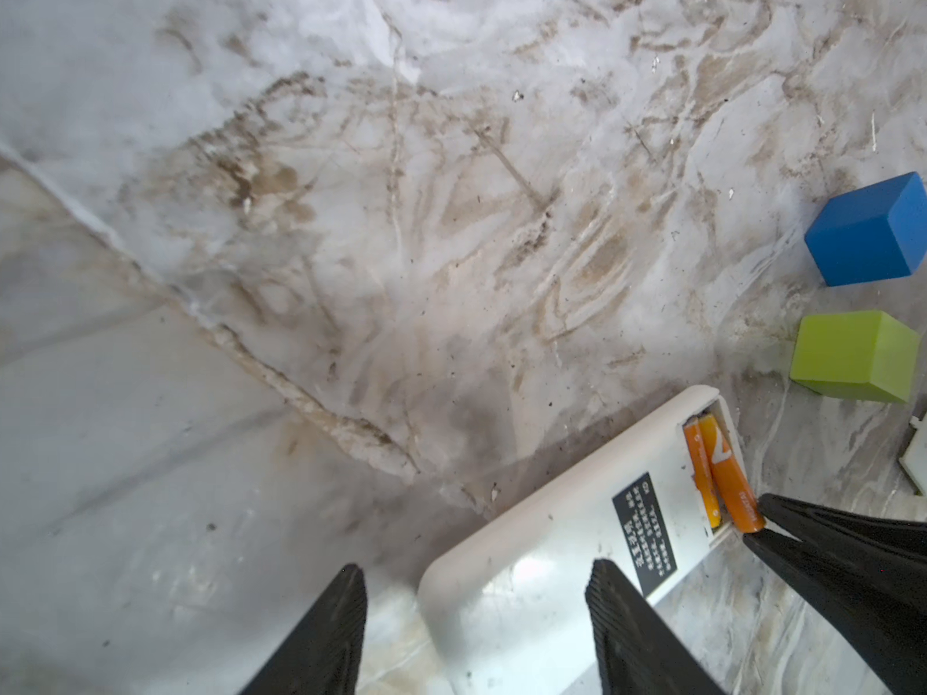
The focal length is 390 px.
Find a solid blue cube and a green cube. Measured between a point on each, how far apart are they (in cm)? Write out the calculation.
Solid blue cube: at (875, 227), depth ~ 16.2 cm
Green cube: at (856, 348), depth ~ 16.4 cm
Offset across the image ~ 4.7 cm
Depth offset = 16.4 - 16.2 = 0.2 cm
Total distance = sqrt(offset across the image**2 + depth offset**2) = sqrt(4.7**2 + 0.2**2) = 4.7 cm
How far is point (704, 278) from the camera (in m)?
0.165
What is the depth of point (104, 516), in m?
0.098
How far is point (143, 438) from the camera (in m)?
0.100
